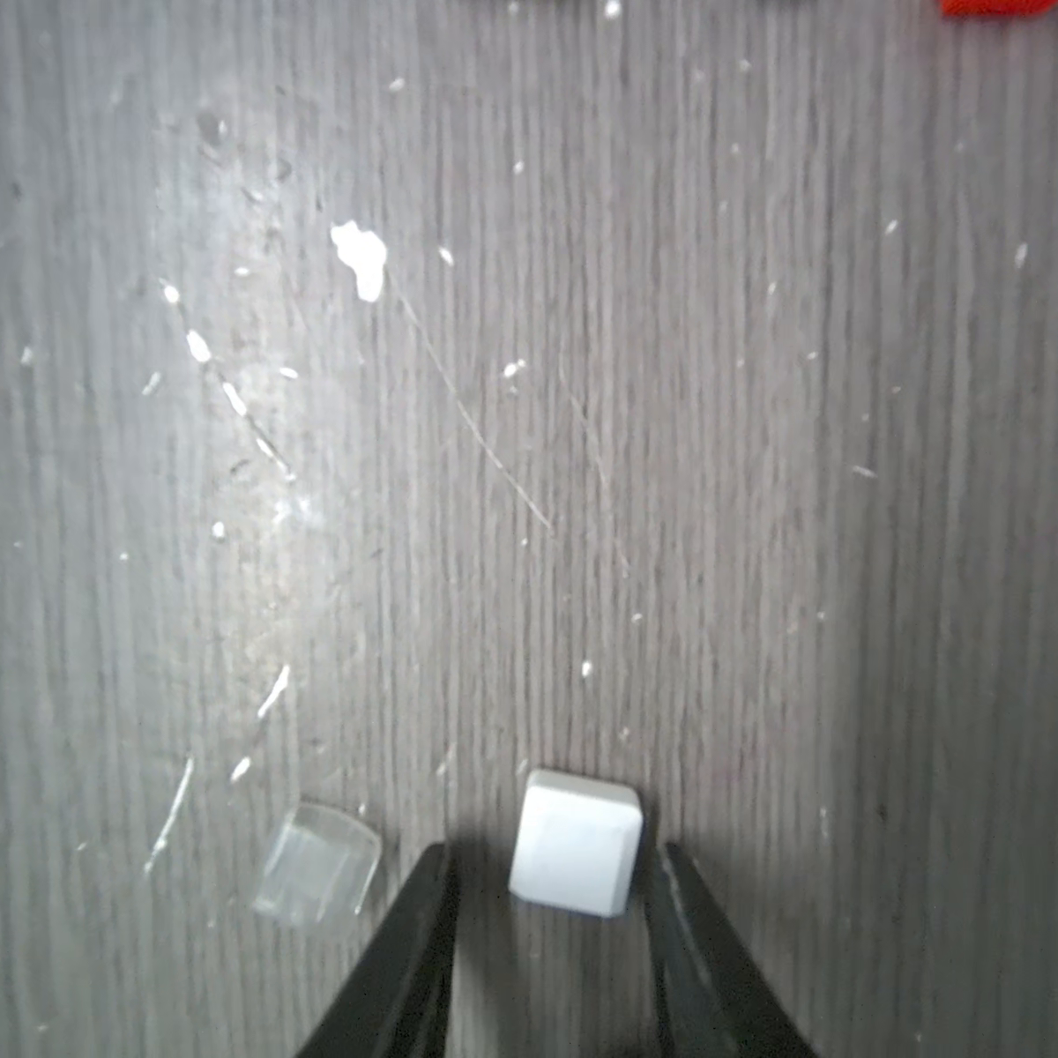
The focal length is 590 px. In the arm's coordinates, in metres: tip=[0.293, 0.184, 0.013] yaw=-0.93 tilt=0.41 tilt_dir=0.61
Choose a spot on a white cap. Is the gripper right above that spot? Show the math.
White cap: pixel (575, 847)
Spot straight below the gripper: (568, 872)
Offset right in the image ≈ 0.001 m
Offset up in the image ≈ 0.007 m
Image right, in the arm's axes = (cos(yaw), sin(yaw)) = (cos(-0.93), sin(-0.93)) = (0.598, -0.802)
Image up, in the arm's axes = (-sin(yaw), cos(yaw)) = (0.802, 0.598)
Move = offset right * image right + offset up * image up = 0.001 * (0.598, -0.802) + 0.007 * (0.802, 0.598) = (0.006, 0.003) m
Target = tip + move = (0.293, 0.184) + (0.006, 0.003) = (0.299, 0.187) m
Length of the move = sqrt(0.006^2 + 0.003^2) = 0.007 m
Lined up (within 0.02 m)? 0.007 < 0.02, so yes
